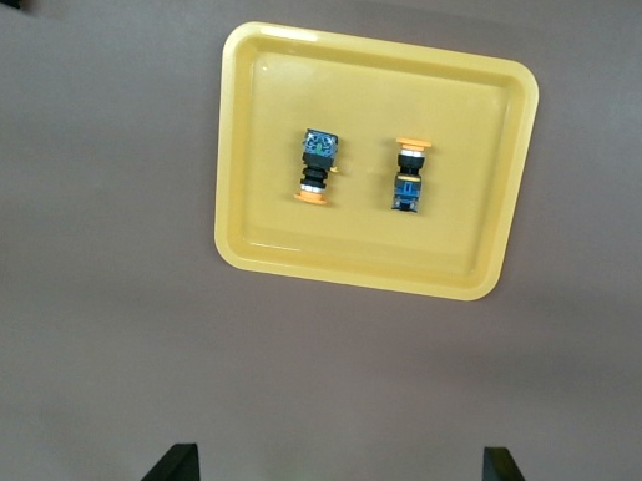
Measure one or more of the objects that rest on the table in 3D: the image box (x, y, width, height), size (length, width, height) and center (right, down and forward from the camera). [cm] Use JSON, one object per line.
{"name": "yellow plastic tray", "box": [216, 22, 323, 278], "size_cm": [33.2, 26.5, 2.7], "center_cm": [5.5, -8.0, 55.0]}

